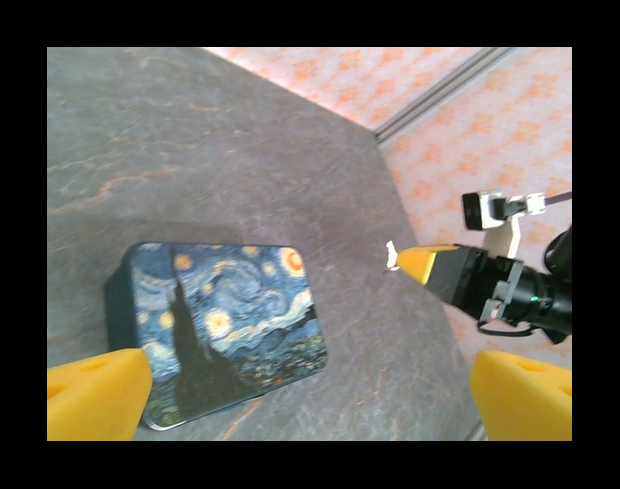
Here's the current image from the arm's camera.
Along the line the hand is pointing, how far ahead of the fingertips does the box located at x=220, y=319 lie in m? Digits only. 0.133
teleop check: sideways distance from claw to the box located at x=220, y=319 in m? left 0.070
